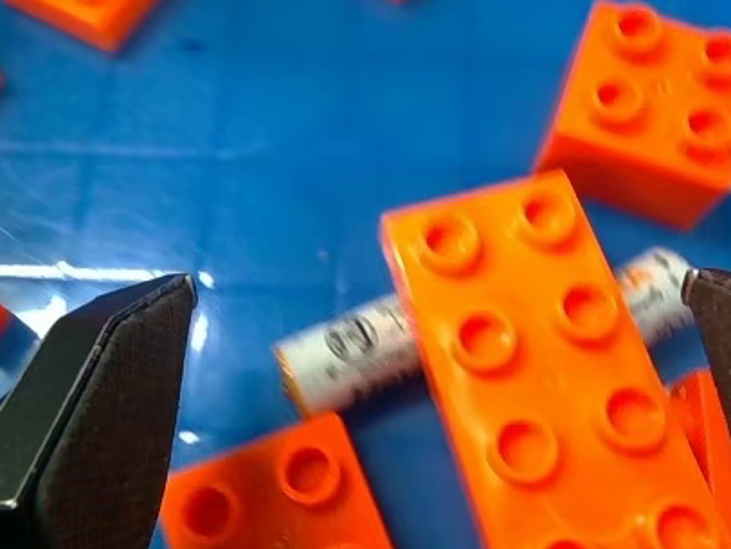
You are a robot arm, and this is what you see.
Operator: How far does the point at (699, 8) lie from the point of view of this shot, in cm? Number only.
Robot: 16.6
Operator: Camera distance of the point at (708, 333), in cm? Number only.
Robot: 9.8
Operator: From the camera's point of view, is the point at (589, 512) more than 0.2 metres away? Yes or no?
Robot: no
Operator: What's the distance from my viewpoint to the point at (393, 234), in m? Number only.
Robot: 0.115
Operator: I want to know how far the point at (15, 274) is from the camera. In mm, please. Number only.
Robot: 130
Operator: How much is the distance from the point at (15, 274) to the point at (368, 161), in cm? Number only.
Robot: 7.2
